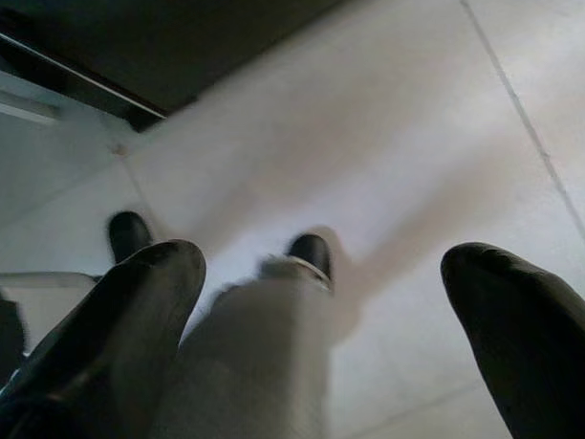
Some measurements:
How far from the camera would you say the spot at (277, 104) is? In m, please.
Around 0.562 metres.
The spot at (351, 68) — depth? In m, please.
Around 0.547 metres.
Relative to the camera, is the spot at (476, 287) nearer than the spot at (293, 128)? True or false?
True.
the depth at the spot at (561, 95)? In m, please.
Around 0.529 metres.
Let me know whether the spot at (390, 91) is farther from the camera than 0.26 metres. True or false?
True.
Checking: how far is the spot at (444, 20) from my camera right now? In m, please.
Around 0.529 metres.
How far do you reckon the spot at (351, 68) is from the spot at (293, 128)? In m, please.
Around 0.117 metres.
what's the real distance the spot at (277, 104) to the spot at (390, 91)
In m, please.
Around 0.162 metres.
